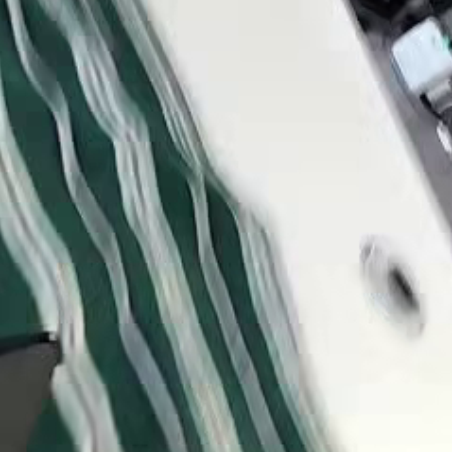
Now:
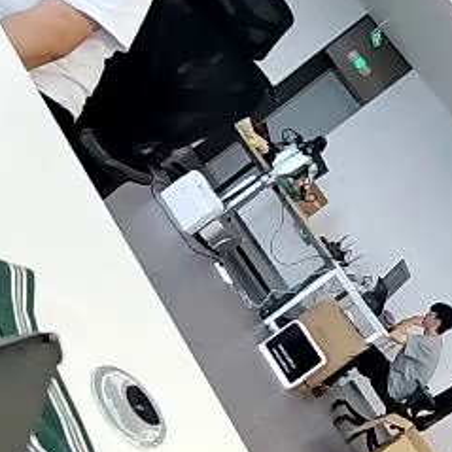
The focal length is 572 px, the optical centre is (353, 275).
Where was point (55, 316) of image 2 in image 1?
[325, 185]
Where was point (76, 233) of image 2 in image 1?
[343, 90]
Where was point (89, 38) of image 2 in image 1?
out of view
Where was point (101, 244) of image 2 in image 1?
[364, 104]
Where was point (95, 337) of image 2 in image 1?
[359, 211]
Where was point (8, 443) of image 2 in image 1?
on the gripper
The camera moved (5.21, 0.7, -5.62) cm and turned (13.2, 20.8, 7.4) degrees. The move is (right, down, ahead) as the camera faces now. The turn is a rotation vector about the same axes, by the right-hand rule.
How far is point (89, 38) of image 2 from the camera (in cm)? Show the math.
In image 1: out of view, so can't triangulate
Estimated depth: about 106.6 cm
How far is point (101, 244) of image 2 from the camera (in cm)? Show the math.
In image 1: (364, 104)
Lens distortion: small
Corrected for the turn = (364, 104) rotated by (-13.2, -20.8, -7.4) degrees = (137, 249)
Parallax in x = 137 - 101 = 36 px
Pixels from centre = 137 - 353 = -216 px
Depth = (focal length * move right - pixels from centre * move ahead) / parallax = (572 * 5.21 - (-216) * (-5.62)) / 36 = (2980.12 - 1213.92) / 36 = 1766.2 / 36 = 49.1 cm
